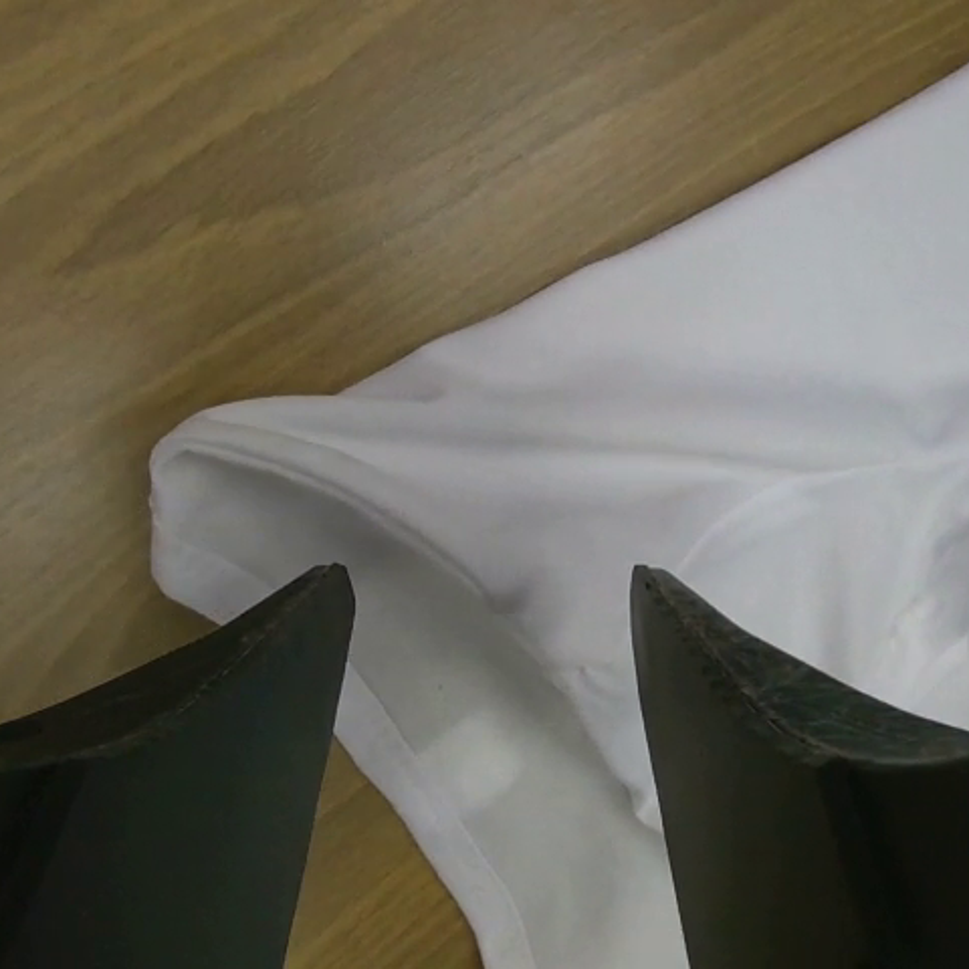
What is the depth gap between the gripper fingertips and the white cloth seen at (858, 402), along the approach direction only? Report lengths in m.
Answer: About 0.095m.
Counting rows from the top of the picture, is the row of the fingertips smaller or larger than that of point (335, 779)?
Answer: Smaller.
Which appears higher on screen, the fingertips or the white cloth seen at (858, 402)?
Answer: The white cloth seen at (858, 402).
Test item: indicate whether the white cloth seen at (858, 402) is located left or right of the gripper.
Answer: Right.
